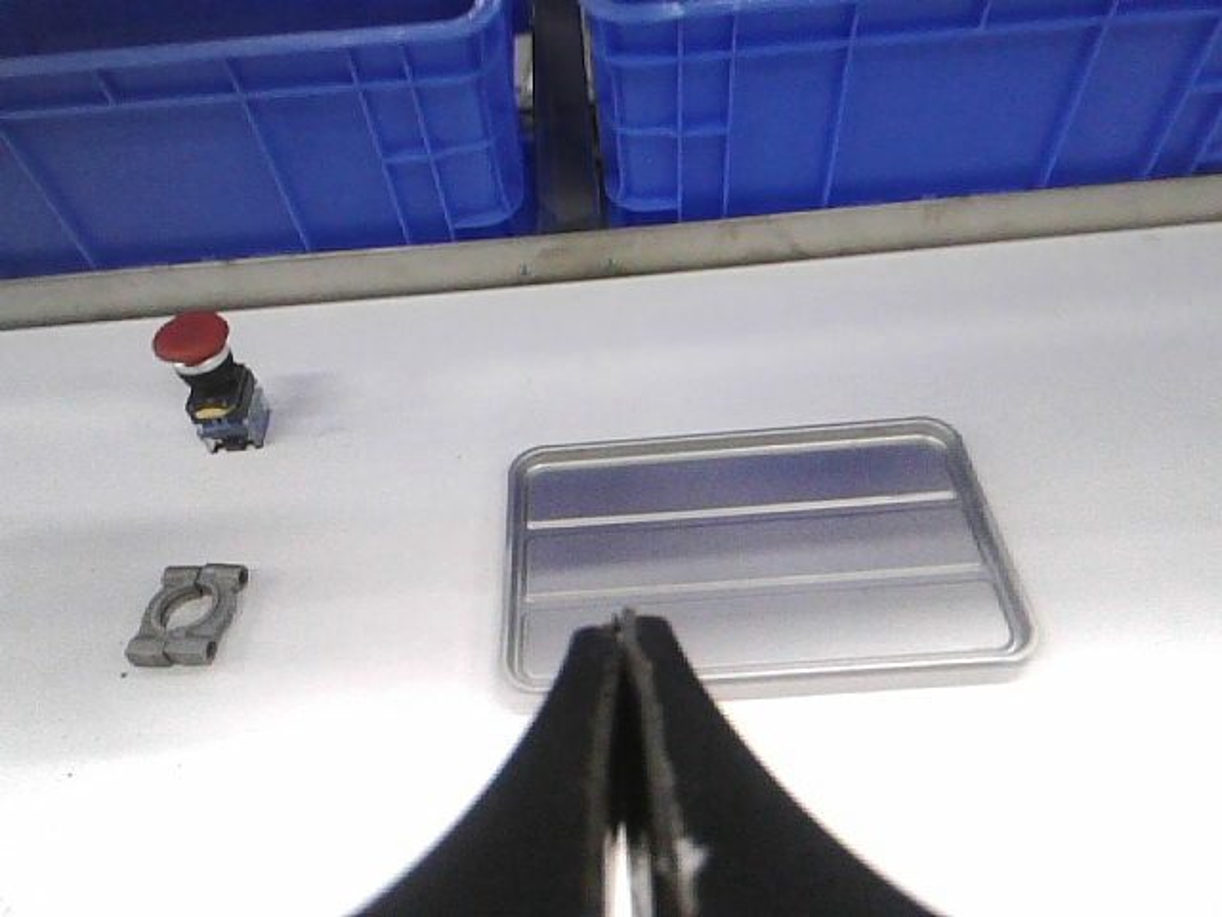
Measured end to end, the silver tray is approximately 23 cm.
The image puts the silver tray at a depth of 45 cm.
